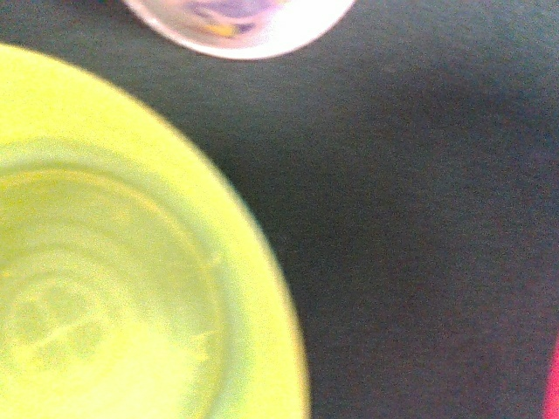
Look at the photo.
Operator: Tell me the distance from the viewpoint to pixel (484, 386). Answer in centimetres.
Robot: Around 14.4 cm
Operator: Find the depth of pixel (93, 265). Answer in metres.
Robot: Around 0.135 m
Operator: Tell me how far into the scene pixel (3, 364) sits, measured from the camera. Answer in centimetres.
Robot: Around 13.9 cm
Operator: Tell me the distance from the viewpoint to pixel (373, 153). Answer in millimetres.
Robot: Around 143 mm
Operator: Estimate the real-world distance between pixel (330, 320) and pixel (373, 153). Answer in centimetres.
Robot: Around 4.7 cm
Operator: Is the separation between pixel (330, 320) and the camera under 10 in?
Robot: Yes
